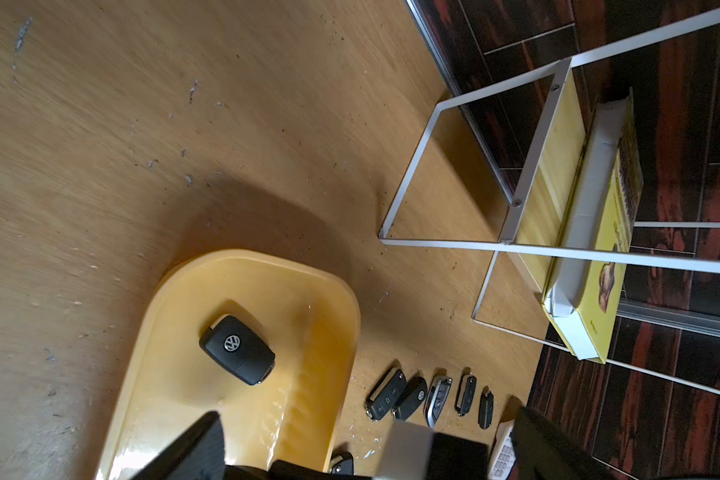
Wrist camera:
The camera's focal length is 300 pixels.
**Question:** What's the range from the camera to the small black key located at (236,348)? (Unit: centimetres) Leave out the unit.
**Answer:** 25.4

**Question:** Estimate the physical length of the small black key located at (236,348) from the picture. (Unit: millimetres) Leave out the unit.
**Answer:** 67

